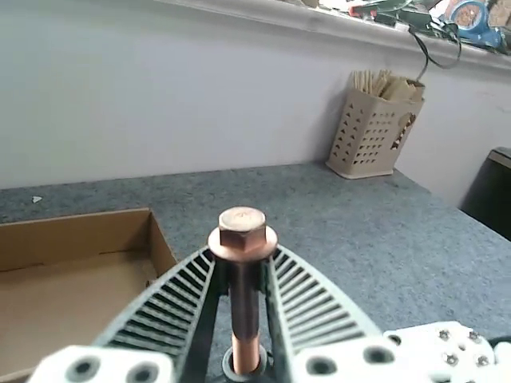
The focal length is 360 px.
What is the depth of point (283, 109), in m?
0.597
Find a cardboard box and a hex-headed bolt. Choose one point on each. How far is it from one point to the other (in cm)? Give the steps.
Cardboard box: at (73, 270), depth ≈ 35.0 cm
Hex-headed bolt: at (242, 225), depth ≈ 11.2 cm
Offset across the image ≈ 18.3 cm
Depth offset = 35.0 − 11.2 = 23.8 cm
Distance = √(offset across the image² + depth offset²) = √(18.3² + 23.8²) = 30.0 cm
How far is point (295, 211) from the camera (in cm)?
54.0
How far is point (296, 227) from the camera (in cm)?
50.3
